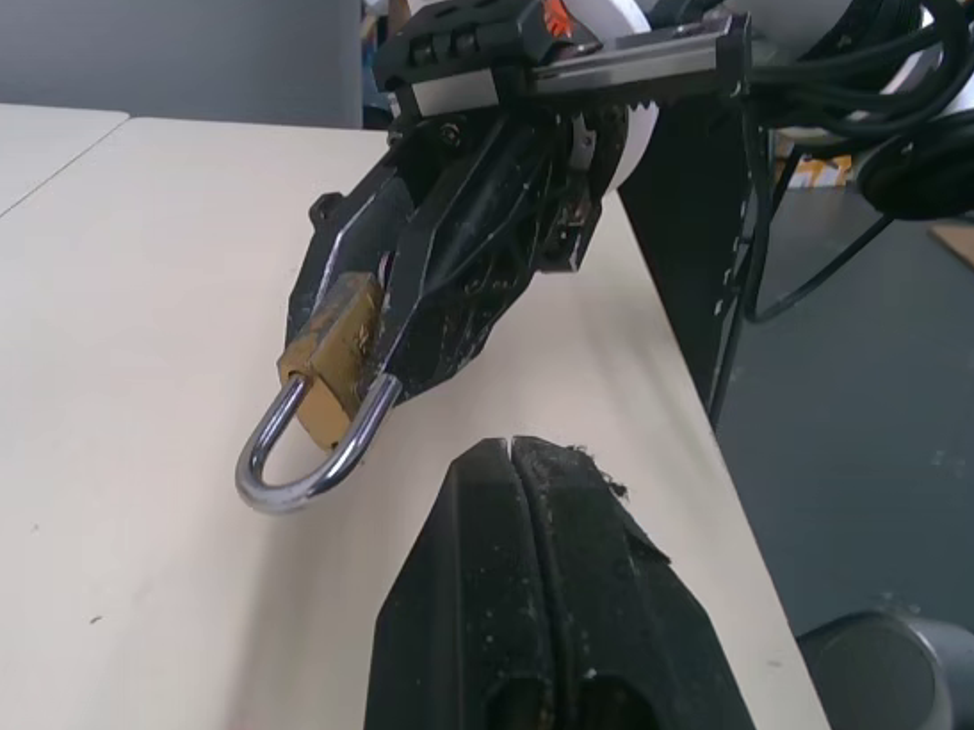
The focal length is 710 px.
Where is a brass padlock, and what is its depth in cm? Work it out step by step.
Pixel: (328, 353)
Edge pixels: (286, 349), (361, 364)
Size in the image = sqrt((361 - 286)^2 + (364 - 349)^2) = 76 px
Real size: about 1.1 cm
Depth = focal length * real size / size in the image = 710 * 1.1 / 76 = 10.3 cm
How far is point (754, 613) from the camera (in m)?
0.223
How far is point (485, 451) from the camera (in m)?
0.090
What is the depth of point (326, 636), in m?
0.192
